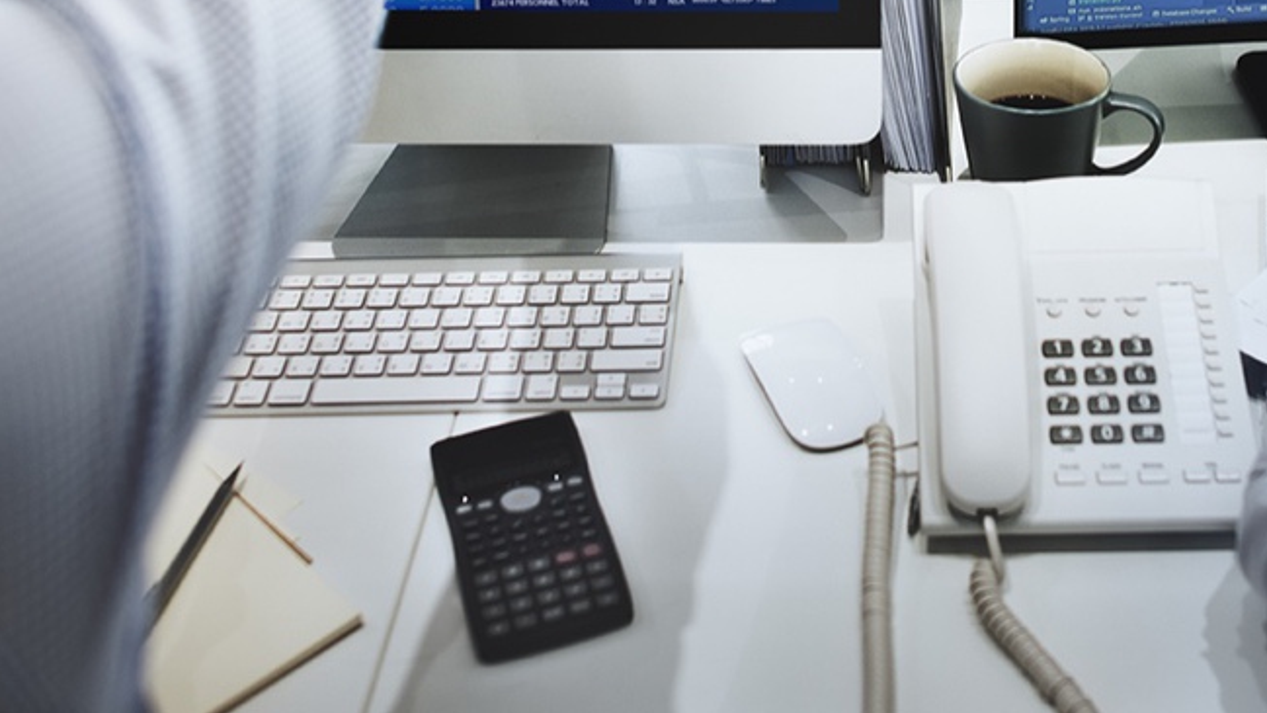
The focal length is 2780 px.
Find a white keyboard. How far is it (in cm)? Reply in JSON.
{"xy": [459, 335], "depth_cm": 162.5}
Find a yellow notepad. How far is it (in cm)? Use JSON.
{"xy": [233, 610], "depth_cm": 142.3}
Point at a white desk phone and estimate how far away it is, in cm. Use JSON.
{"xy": [1055, 417], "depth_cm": 150.9}
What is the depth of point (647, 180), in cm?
182.6
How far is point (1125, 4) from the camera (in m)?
1.79
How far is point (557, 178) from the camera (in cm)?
180.7
